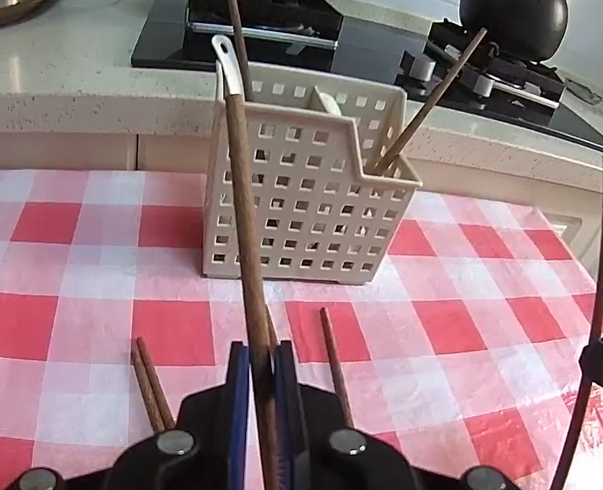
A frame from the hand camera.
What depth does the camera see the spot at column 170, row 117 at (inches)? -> 14.7 in
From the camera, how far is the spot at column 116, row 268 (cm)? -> 32.6 cm
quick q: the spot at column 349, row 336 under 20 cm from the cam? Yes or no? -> No
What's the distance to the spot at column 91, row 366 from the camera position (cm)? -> 25.7 cm
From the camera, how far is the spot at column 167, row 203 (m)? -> 0.401 m
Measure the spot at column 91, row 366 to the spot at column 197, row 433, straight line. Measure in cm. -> 21.0 cm
